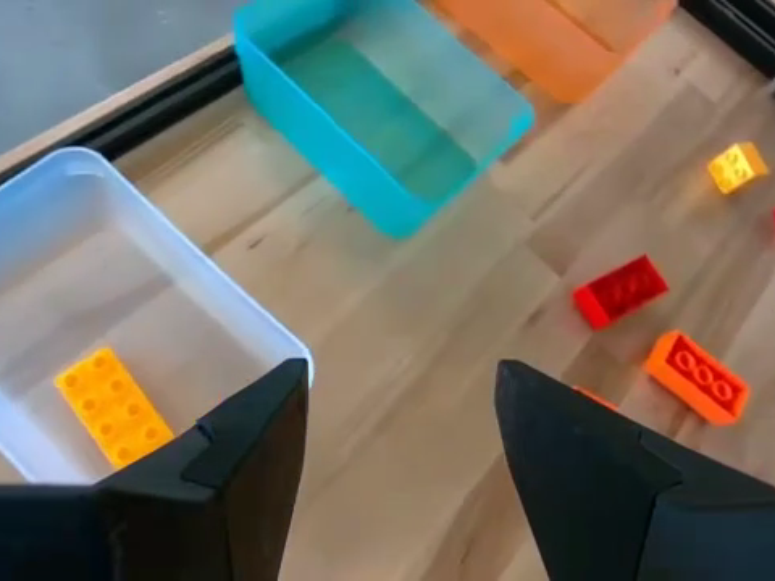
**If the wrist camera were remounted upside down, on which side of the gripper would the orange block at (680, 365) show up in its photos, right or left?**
Left

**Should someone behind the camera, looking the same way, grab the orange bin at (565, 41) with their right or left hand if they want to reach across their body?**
Left

